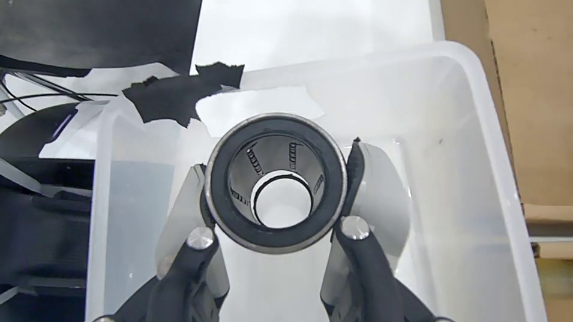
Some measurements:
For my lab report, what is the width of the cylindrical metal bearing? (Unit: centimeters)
5.0 cm
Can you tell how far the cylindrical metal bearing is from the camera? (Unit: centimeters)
10.8 cm
